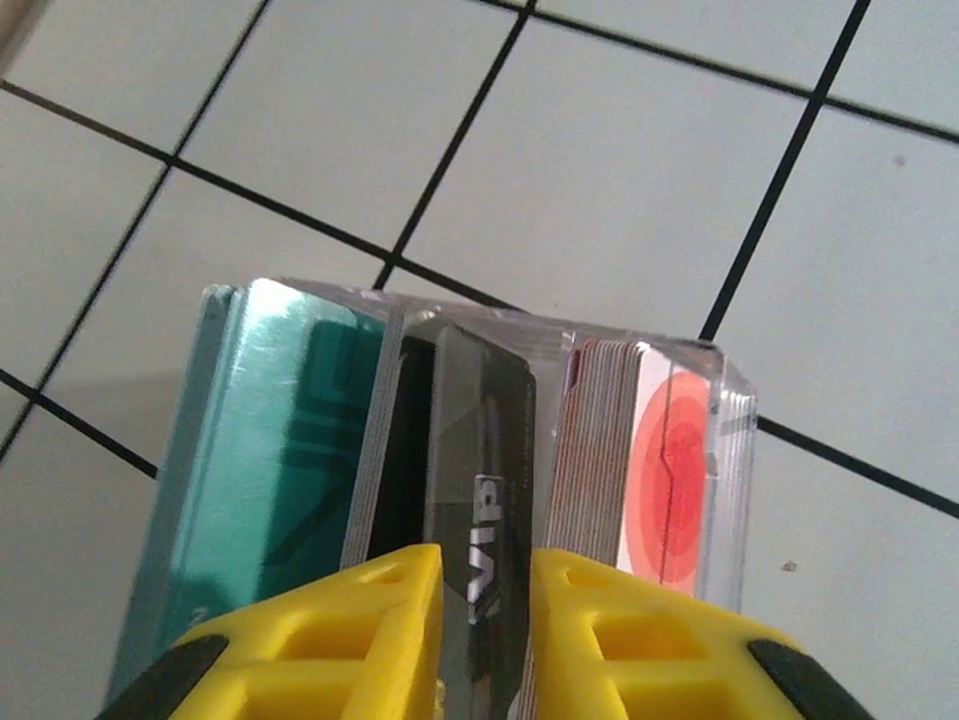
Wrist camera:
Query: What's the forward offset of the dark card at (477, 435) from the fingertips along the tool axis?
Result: 3.5 cm
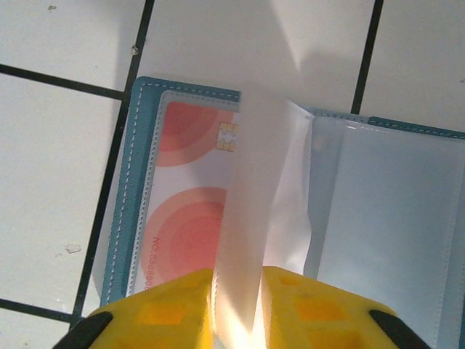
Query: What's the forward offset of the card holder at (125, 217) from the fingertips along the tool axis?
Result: 3.1 cm
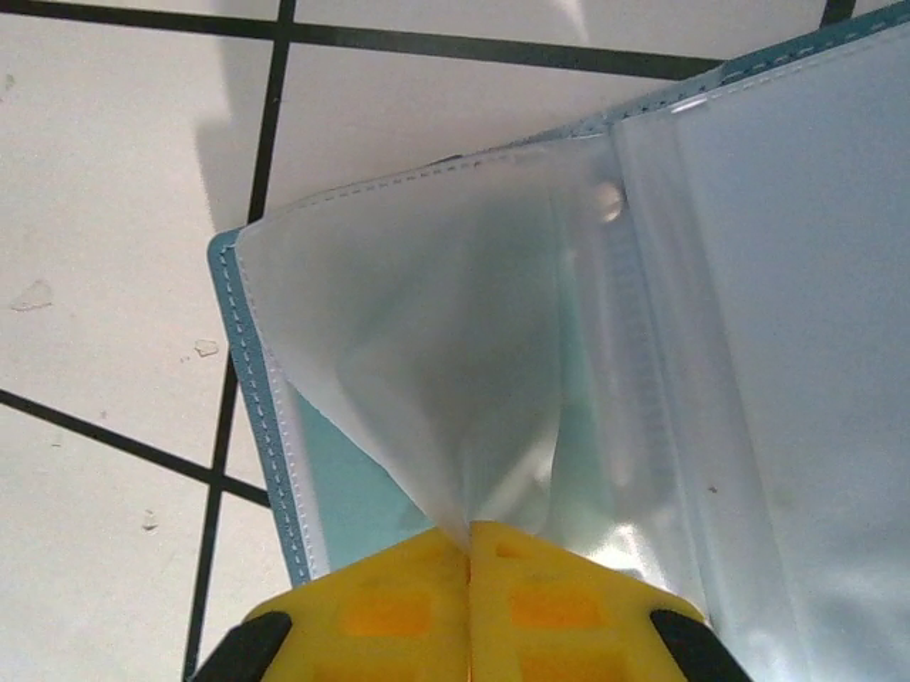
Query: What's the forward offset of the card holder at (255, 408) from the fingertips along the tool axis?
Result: 3.6 cm
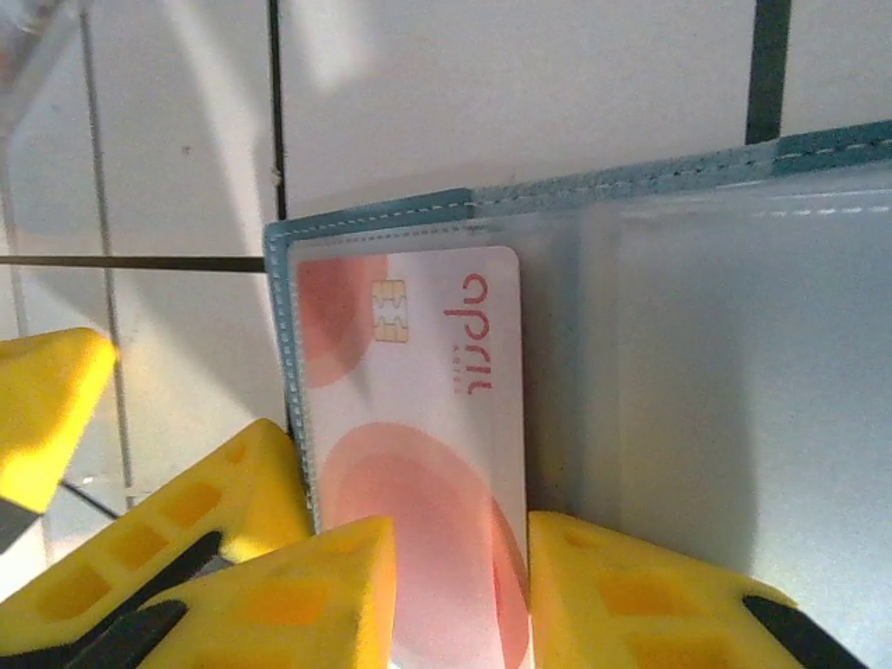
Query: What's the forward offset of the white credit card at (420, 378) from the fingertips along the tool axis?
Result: 1.4 cm
